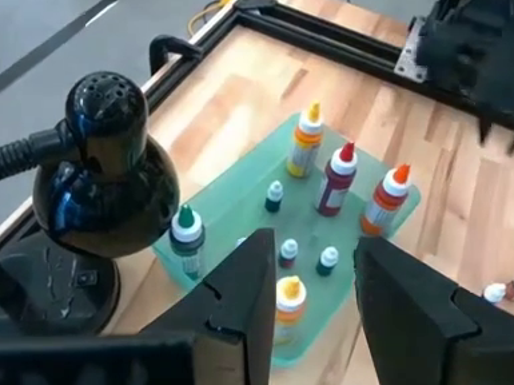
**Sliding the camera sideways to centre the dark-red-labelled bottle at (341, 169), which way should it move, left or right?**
right

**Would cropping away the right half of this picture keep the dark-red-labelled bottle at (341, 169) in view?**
no

